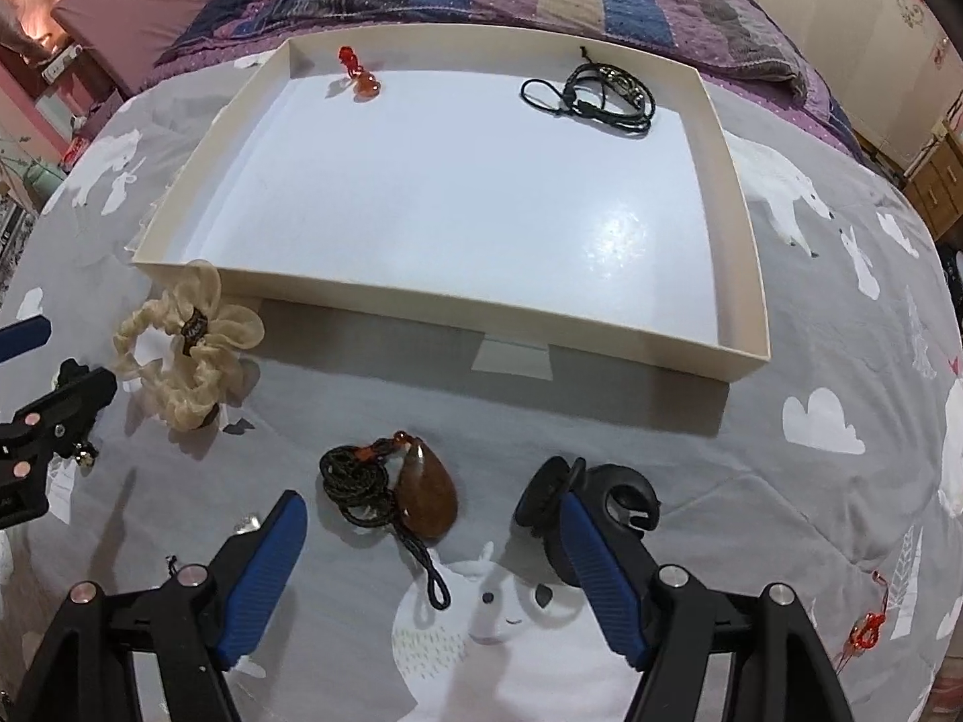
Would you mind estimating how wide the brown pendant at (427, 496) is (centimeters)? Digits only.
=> 2.2
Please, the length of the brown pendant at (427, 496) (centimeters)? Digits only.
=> 4.4
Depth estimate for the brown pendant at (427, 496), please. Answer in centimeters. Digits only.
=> 15.9
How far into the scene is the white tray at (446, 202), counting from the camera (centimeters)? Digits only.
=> 21.0
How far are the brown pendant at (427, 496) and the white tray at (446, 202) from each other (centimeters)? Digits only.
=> 15.2
